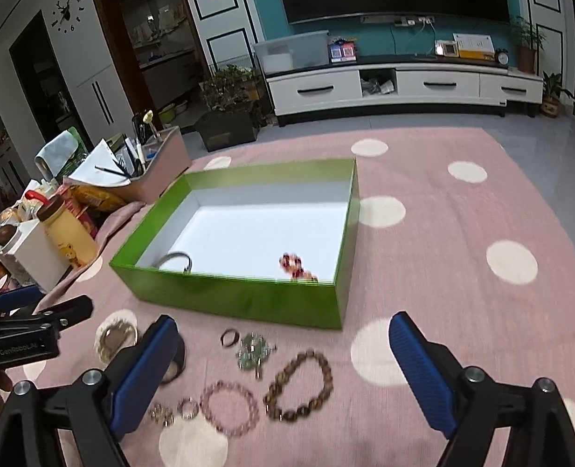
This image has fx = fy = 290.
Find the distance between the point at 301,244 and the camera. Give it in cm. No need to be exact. approximately 36 cm
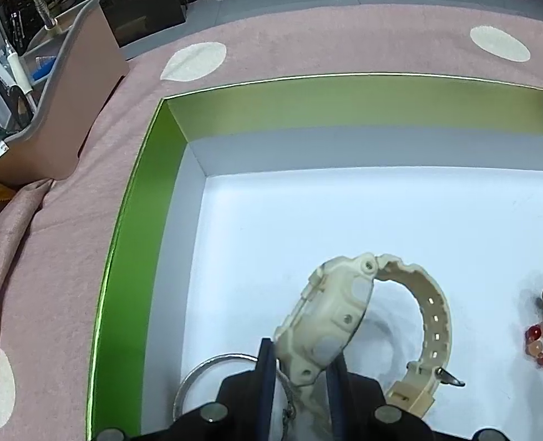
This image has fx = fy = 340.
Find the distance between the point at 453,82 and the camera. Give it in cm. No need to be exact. approximately 14 cm
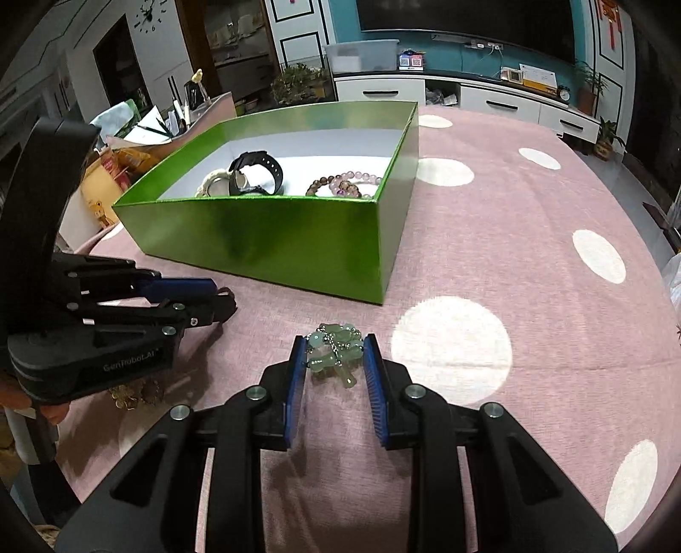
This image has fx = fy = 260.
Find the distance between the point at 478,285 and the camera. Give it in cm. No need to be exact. approximately 15 cm
